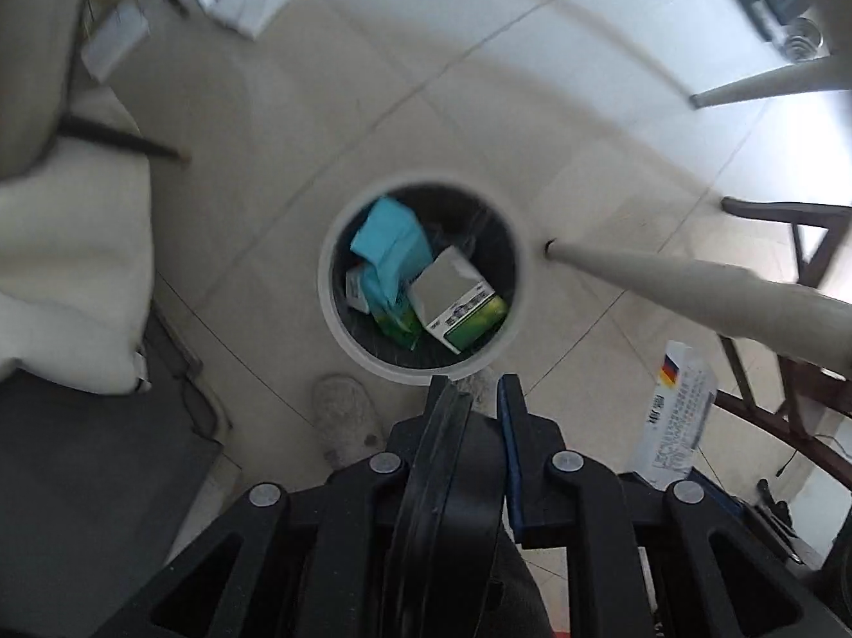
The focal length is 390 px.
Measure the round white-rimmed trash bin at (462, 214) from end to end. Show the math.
Real size ≈ 25.6 cm
Endpoints: (424, 171), (424, 385)
Apparent size = 385 − 171 = 214 px
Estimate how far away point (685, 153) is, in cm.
84.4
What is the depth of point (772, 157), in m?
0.954
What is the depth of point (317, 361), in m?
0.691
